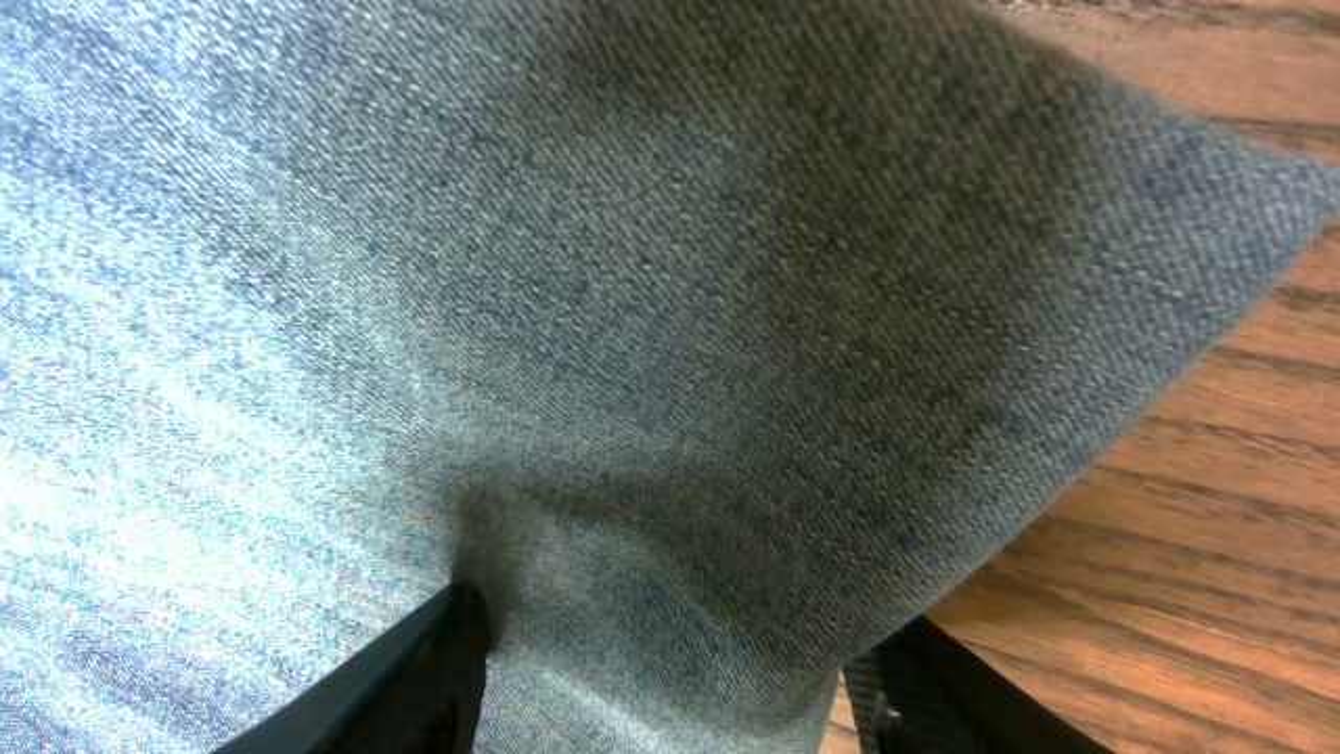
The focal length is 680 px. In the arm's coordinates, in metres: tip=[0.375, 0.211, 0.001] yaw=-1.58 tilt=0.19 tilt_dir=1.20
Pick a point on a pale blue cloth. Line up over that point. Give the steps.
Pale blue cloth: pixel (673, 300)
Going straight down, the gripper lands at: (667, 604)
Gap right in the image ≈ 0.001 m
Gap up in the image ≈ 0.046 m
Image right, in the arm's axes = (cos(yaw), sin(yaw)) = (cos(-1.58), sin(-1.58)) = (-0.009, -1.000)
Image up, in the arm's axes = (-sin(yaw), cos(yaw)) = (1.000, -0.009)
Move = gap right × image right + gap up × image up = 0.001 × (-0.009, -1.000) + 0.046 × (1.000, -0.009) = (0.046, -0.001) m
Goal = tip + move = (0.375, 0.211) + (0.046, -0.001) = (0.421, 0.210) m
Length of the move = √(0.046² + (-0.001)²) = 0.046 m
Lined up before moving (within 0.02 m)? 0.046 ≥ 0.02, so no
